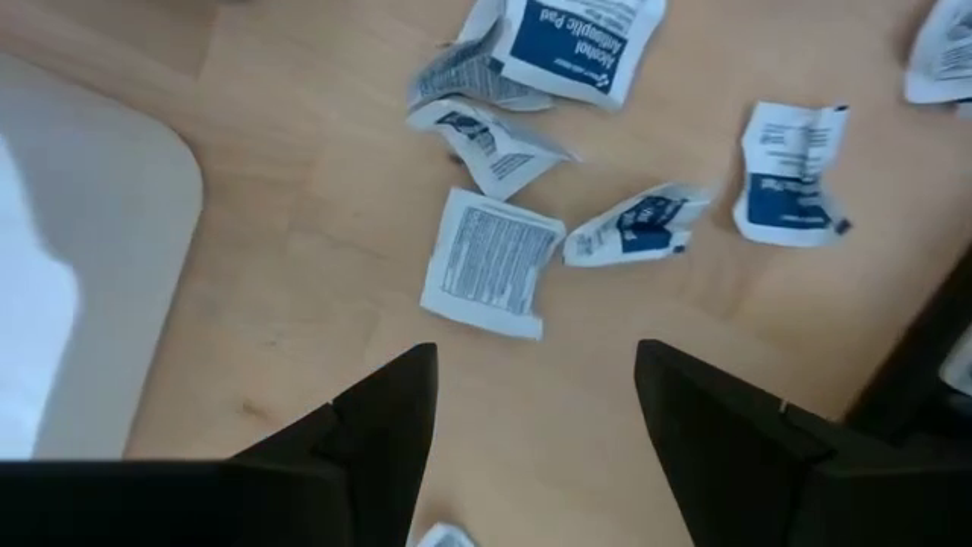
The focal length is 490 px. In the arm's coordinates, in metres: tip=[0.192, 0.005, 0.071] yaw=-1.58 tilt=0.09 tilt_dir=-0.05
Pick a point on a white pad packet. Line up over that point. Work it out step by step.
White pad packet: pixel (571, 43)
Going straight down, the gripper lands at: (514, 269)
Gap right in the image ≈ 0.016 m
Gap up in the image ≈ 0.077 m
Image right, in the arm's axes = (cos(yaw), sin(yaw)) = (cos(-1.58), sin(-1.58)) = (-0.009, -1.000)
Image up, in the arm's axes = (-sin(yaw), cos(yaw)) = (1.000, -0.009)
Move = gap right × image right + gap up × image up = 0.016 × (-0.009, -1.000) + 0.077 × (1.000, -0.009) = (0.077, -0.017) m
Target = tip + move = (0.192, 0.005) + (0.077, -0.017) = (0.269, -0.012) m
Distance to move = √(0.077² + (-0.017)²) = 0.079 m
Lined up before moving (within 0.02 m)? 0.079 ≥ 0.02, so no
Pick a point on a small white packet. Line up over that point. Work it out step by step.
Small white packet: pixel (640, 233)
Going straight down, the gripper lands at: (514, 269)
Gap right in the image ≈ 0.045 m
Gap up in the image ≈ 0.014 m
Image right, in the arm's axes = (cos(yaw), sin(yaw)) = (cos(-1.58), sin(-1.58)) = (-0.009, -1.000)
Image up, in the arm's axes = (-sin(yaw), cos(yaw)) = (1.000, -0.009)
Move = gap right × image right + gap up × image up = 0.045 × (-0.009, -1.000) + 0.014 × (1.000, -0.009) = (0.014, -0.045) m
Target = tip + move = (0.192, 0.005) + (0.014, -0.045) = (0.206, -0.040) m
Distance to move = √(0.014² + (-0.045)²) = 0.047 m
Lined up before moving (within 0.02 m)? 0.047 ≥ 0.02, so no
